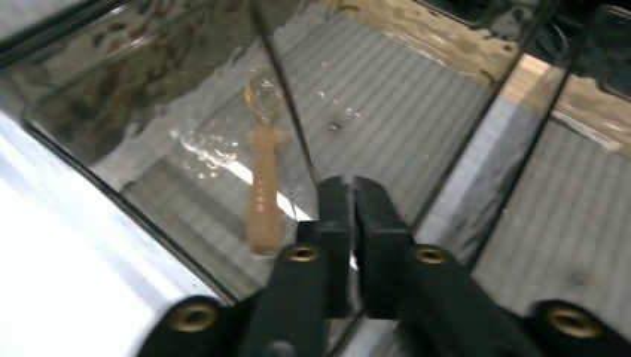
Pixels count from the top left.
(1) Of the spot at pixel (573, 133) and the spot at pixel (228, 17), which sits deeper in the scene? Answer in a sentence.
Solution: The farther one is the spot at pixel (573, 133).
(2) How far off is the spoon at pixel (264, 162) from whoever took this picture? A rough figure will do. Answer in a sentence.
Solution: It's about 21 cm away.
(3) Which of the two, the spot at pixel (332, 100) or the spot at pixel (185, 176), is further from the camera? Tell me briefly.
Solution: the spot at pixel (332, 100)
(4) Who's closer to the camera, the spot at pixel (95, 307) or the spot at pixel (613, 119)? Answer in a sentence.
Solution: The spot at pixel (95, 307) is closer.
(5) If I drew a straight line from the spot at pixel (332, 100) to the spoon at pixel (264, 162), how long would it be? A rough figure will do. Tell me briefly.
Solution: 7 cm or so.
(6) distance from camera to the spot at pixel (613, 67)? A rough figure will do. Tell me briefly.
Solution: 22 cm from the camera.
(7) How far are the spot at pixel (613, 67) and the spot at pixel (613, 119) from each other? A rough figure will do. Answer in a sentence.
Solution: They're about 4 cm apart.
